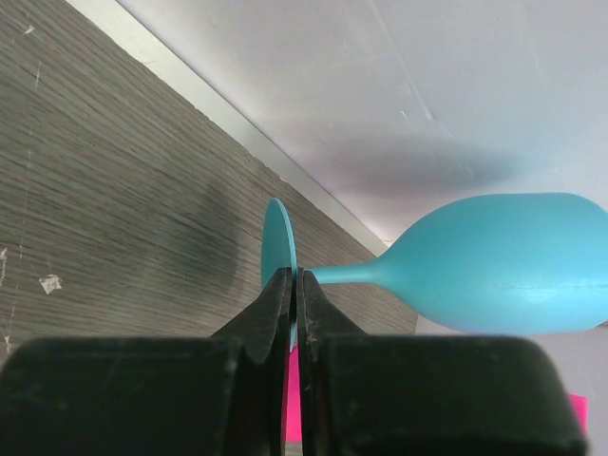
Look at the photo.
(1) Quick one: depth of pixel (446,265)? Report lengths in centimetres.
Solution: 17.6 cm
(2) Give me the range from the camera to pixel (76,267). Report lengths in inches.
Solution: 6.0 in
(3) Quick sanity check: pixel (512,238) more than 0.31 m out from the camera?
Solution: no
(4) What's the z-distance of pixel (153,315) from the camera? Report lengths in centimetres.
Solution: 18.0 cm
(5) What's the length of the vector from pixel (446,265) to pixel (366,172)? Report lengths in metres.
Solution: 0.121 m
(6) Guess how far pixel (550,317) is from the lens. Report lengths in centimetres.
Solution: 17.1 cm
